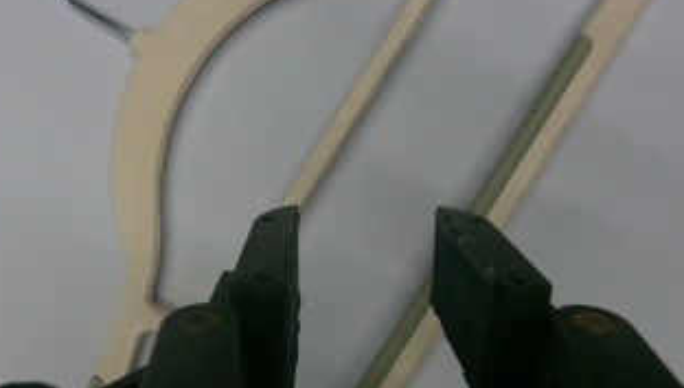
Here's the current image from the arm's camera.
[INFO] ribbed bottom bar position in the image: [520, 139]
[INFO] the point at [430, 329] distance from viewpoint: 6.1 in
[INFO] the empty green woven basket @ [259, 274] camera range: not in frame
